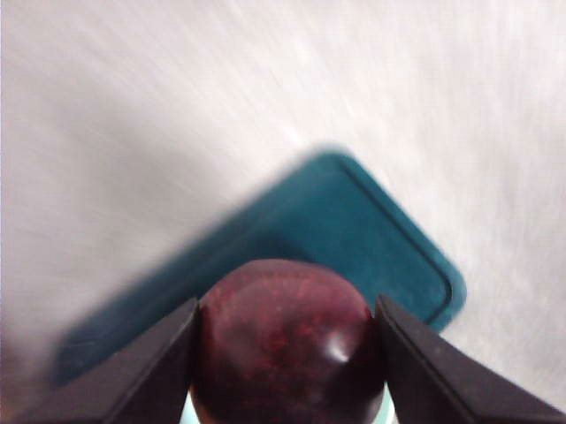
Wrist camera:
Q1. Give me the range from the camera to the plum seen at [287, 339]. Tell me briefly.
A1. Close to 101 mm.

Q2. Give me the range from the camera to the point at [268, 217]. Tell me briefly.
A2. Close to 308 mm.

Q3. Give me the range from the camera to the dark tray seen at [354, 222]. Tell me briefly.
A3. Close to 317 mm.

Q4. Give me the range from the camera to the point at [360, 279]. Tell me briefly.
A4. Close to 302 mm.

